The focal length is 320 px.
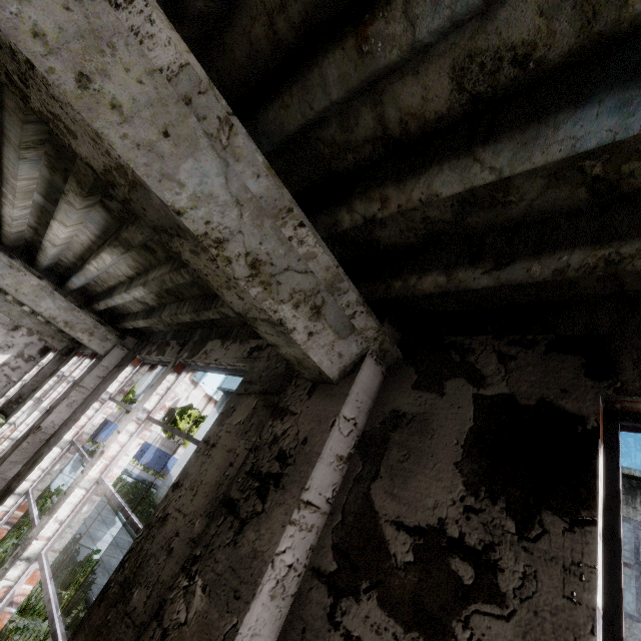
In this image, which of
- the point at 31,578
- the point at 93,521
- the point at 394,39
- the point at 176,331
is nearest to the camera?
the point at 394,39

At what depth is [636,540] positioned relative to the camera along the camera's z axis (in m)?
7.69

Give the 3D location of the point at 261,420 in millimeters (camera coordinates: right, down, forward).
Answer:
(-452, 769, 2475)

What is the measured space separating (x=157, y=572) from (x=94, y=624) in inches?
20.6

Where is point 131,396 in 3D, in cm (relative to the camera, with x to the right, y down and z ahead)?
(-2553, 1023, 4334)

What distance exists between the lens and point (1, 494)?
4.81m

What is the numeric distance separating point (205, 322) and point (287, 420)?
2751 mm

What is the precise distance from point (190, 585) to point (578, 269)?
2241mm

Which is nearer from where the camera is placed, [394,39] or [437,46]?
[394,39]

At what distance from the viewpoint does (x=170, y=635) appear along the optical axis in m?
1.42

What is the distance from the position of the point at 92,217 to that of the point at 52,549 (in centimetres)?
350

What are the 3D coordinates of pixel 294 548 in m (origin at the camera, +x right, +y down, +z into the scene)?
(-0.12, 1.05, 1.48)

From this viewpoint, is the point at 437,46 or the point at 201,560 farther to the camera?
the point at 201,560

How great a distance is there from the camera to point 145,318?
16.1ft

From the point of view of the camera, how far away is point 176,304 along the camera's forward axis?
4.18 meters

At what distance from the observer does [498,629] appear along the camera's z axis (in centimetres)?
104

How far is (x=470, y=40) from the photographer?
41.5 inches

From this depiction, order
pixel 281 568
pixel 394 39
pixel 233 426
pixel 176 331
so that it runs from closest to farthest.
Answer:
pixel 394 39, pixel 281 568, pixel 233 426, pixel 176 331

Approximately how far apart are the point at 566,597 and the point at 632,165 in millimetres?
1442

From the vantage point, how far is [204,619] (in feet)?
4.53

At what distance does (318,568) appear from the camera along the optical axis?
4.89ft

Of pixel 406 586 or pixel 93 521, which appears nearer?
pixel 406 586

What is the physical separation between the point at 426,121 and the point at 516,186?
18.0 inches
